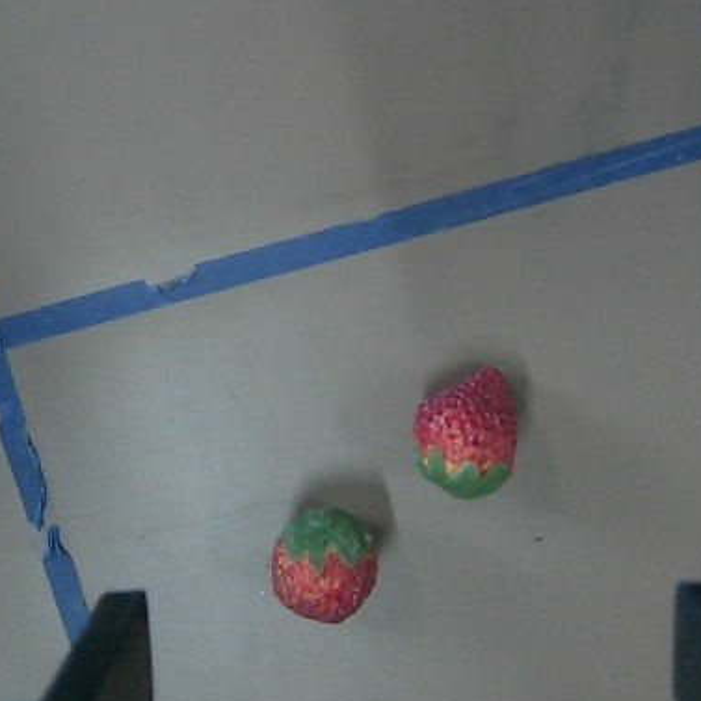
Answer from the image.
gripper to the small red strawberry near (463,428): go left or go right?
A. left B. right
B. right
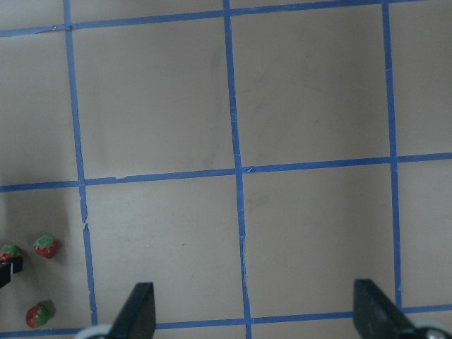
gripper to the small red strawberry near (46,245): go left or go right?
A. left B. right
A. left
